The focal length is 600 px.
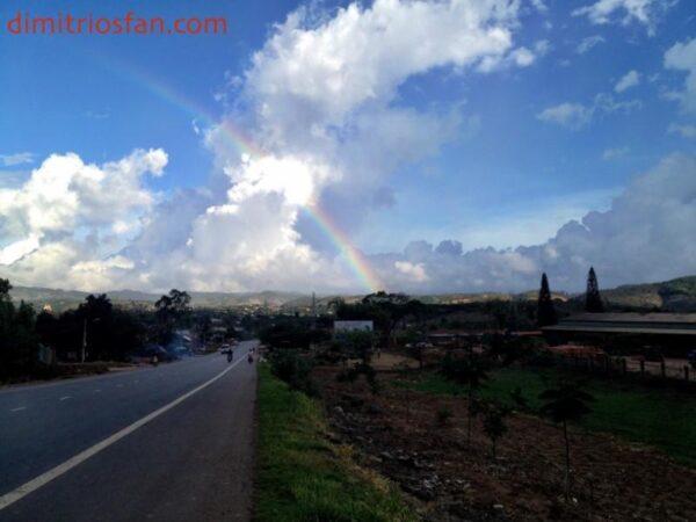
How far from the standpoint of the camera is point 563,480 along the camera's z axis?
14.6 meters

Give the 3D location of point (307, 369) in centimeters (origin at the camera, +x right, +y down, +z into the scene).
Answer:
(-216, 585, 3209)

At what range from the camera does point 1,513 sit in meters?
6.68

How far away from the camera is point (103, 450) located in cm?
1085

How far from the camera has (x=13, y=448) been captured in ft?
35.1

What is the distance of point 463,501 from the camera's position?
11.0 m

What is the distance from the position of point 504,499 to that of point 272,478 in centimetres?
554

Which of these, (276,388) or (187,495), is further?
(276,388)

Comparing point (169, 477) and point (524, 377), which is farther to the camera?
point (524, 377)

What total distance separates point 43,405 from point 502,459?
1417 centimetres

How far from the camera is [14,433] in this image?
41.2 feet

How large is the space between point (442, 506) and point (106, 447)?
631 cm

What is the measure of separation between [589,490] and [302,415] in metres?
7.86

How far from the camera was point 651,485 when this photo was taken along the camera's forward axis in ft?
49.2

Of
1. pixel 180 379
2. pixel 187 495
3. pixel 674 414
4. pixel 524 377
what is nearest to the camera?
pixel 187 495

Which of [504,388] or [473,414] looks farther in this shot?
[504,388]

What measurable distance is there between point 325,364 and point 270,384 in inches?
1396

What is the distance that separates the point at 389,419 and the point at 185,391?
32.0ft

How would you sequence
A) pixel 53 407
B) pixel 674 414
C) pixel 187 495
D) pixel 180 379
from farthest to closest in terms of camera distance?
pixel 180 379, pixel 674 414, pixel 53 407, pixel 187 495

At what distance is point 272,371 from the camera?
137 feet

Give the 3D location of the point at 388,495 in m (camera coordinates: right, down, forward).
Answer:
(0.56, 3.27, 8.29)

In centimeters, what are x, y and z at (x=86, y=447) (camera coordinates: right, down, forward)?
(-490, 349, 1115)

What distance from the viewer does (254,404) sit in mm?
22078
